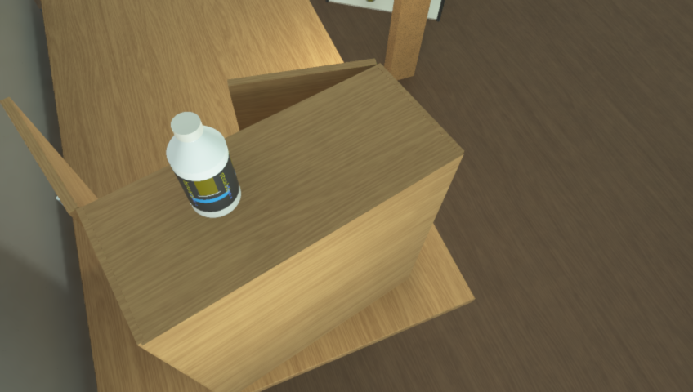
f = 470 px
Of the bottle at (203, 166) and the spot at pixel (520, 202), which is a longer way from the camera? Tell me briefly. The spot at pixel (520, 202) is deeper.
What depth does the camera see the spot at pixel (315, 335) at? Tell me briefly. About 98.1 cm.
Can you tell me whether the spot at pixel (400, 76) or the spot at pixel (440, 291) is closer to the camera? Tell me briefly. The nearer one is the spot at pixel (440, 291).
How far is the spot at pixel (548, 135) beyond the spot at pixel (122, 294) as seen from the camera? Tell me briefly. The gap is 173.1 cm.
